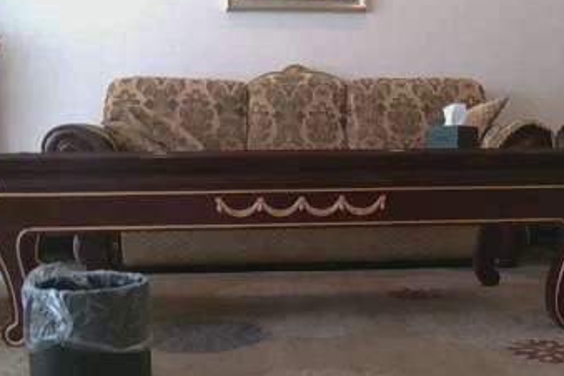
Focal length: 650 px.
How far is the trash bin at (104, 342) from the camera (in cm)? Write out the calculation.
Actual size ≈ 19.6 cm
Endpoints: (29, 348), (147, 339)
Apparent size = √((147 − 29)² + (348 − 339)²) = 118 px
Depth = focal length × actual size ÷ apparent size = 650 × 19.6 ÷ 118 = 108.0 cm
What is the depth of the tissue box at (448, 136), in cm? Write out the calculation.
Actual size ≈ 15.4 cm
Endpoints: (428, 136), (478, 136)
Apparent size = 478 − 428 = 50 px
Depth = focal length × actual size ÷ apparent size = 650 × 15.4 ÷ 50 = 200.2 cm
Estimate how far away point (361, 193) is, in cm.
175.5
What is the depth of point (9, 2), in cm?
357.0
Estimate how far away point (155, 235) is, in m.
2.850
